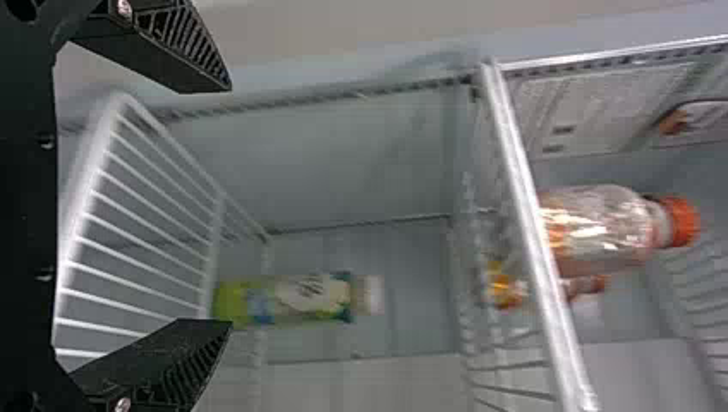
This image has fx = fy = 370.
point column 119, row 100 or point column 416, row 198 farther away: Point column 416, row 198
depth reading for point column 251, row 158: 39 centimetres
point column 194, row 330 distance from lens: 16 centimetres
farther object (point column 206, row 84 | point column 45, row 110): Point column 206, row 84
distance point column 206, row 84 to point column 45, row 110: 10 centimetres
